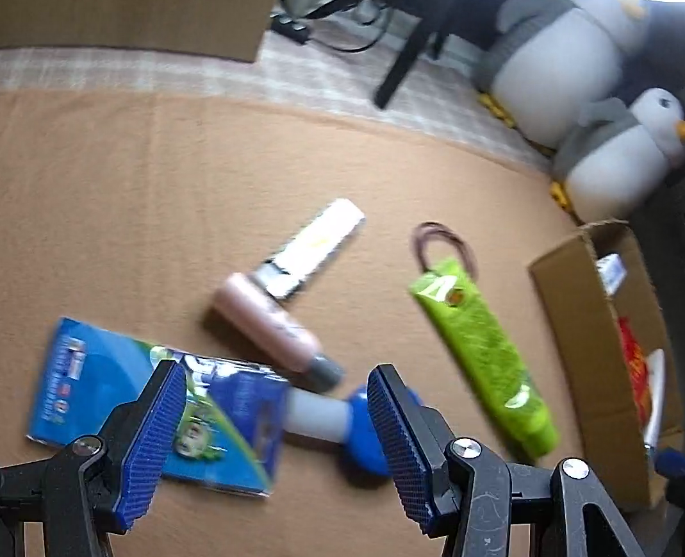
- Compute the norm of the vector from pixel (x=600, y=354) to pixel (x=497, y=448). Measure in metres. Just the number.
= 0.122
- quick check: pixel (x=497, y=448) or pixel (x=322, y=63) closer to cam?
= pixel (x=497, y=448)
- Estimate, in the real 3D scene, the distance from pixel (x=489, y=349) to pixel (x=564, y=440). Measure in metres. Just the number.
= 0.131
